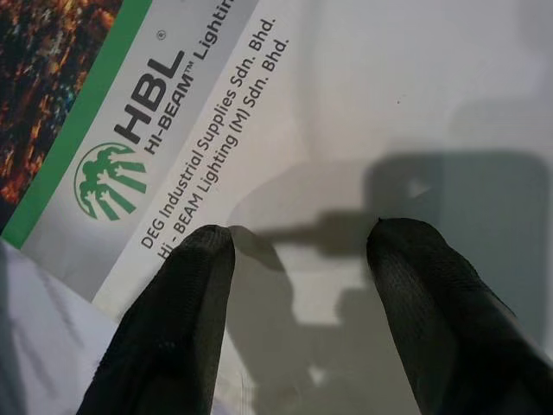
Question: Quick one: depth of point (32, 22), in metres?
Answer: about 0.116 m

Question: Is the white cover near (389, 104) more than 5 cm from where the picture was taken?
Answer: yes

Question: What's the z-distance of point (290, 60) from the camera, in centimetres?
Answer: about 10.2 cm

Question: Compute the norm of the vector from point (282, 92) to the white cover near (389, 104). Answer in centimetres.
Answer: about 3.1 cm

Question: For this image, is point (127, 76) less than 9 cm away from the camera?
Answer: no

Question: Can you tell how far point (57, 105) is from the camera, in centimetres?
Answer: about 11.5 cm

